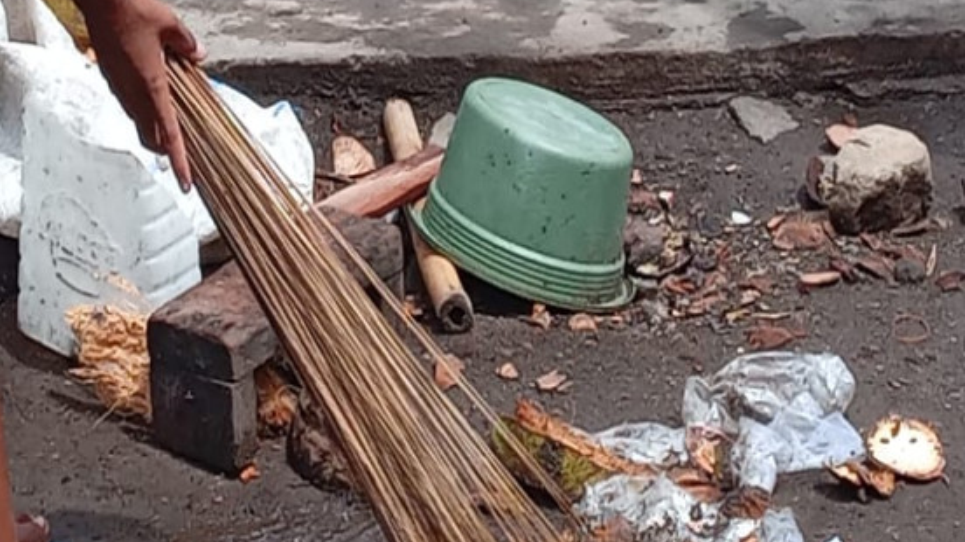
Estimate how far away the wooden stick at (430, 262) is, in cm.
339.1
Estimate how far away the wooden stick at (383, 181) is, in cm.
354.9
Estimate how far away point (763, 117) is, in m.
3.859
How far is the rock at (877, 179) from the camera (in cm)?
355.1
